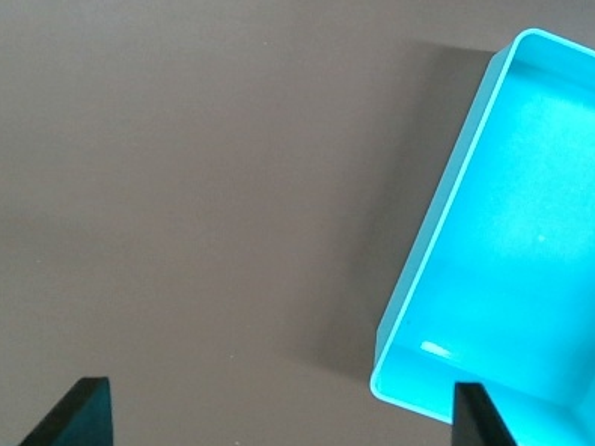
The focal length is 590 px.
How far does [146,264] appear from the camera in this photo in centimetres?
59.4

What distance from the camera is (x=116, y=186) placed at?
1.897 feet

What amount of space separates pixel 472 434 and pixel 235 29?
47.6 cm

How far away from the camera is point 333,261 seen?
1.896 feet

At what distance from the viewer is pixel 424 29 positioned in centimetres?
52.3

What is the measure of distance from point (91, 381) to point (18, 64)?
50.2 cm

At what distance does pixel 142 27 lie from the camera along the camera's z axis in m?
0.543

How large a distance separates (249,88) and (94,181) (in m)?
0.179

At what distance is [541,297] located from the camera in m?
0.567

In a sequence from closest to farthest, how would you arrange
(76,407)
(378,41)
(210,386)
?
(76,407), (378,41), (210,386)

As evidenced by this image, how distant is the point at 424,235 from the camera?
0.518 m

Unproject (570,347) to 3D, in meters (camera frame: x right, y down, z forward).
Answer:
(0.272, 0.124, 0.576)

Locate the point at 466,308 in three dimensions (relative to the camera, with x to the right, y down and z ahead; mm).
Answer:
(167, 84, 576)

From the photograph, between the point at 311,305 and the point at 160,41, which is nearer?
the point at 160,41

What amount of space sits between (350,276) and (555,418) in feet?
0.797

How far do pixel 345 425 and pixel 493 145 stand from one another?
0.322m

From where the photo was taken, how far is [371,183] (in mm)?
558

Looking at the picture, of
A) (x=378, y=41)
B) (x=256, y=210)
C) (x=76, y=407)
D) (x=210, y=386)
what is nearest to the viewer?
(x=76, y=407)

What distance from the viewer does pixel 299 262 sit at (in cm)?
58.1

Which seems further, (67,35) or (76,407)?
(67,35)

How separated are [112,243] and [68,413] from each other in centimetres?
47.7

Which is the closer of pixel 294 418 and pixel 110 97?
pixel 110 97

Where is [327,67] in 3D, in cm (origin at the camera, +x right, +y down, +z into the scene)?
(2.8, -14.6, 53.7)
